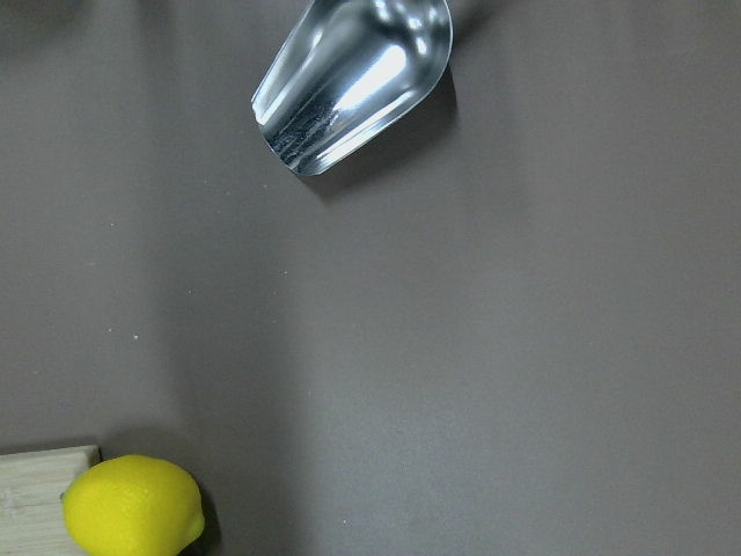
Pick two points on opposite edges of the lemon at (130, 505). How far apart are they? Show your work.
Actual span ≈ 8.4 cm
Opposite edges: (63, 505), (200, 505)
Apparent span = 200 − 63 = 137 px
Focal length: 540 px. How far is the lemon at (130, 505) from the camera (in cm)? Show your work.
Distance = focal length × actual span ÷ apparent span = 540 × 8.4 ÷ 137 = 33.1 cm
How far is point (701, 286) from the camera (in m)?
0.37
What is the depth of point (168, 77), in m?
0.39
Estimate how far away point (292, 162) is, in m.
0.37
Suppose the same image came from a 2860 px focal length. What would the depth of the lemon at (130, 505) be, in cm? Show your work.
Distance = focal length × actual span ÷ apparent span = 2860 × 8.4 ÷ 137 = 175.4 cm
